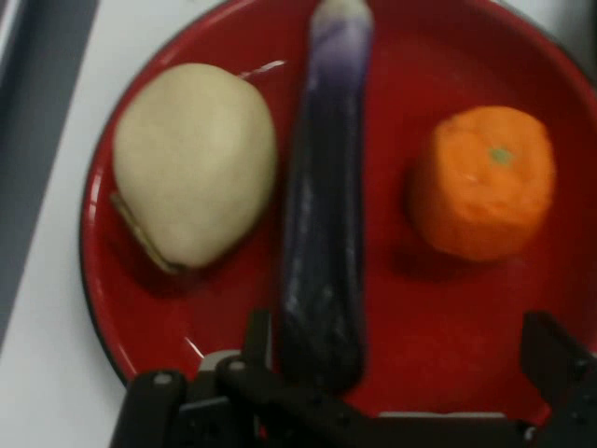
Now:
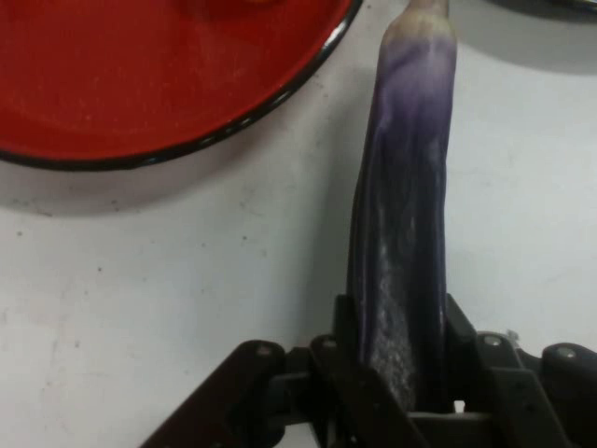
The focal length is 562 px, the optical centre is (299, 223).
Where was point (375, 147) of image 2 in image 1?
moved
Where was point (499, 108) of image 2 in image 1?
out of view
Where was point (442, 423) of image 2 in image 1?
on the gripper
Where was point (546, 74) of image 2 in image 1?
out of view
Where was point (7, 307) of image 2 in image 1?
out of view
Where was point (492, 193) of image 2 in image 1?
out of view
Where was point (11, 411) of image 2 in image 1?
out of view
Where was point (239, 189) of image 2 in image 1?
out of view
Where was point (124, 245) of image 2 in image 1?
out of view
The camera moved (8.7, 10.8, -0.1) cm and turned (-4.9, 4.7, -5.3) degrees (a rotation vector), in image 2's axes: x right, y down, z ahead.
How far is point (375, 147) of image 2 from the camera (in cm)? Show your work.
Same point in image 1: it moved, so can't triangulate
Depth ≈ 17.6 cm
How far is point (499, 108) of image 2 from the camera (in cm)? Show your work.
Same point in image 1: out of view, so can't triangulate
Depth ≈ 25.5 cm
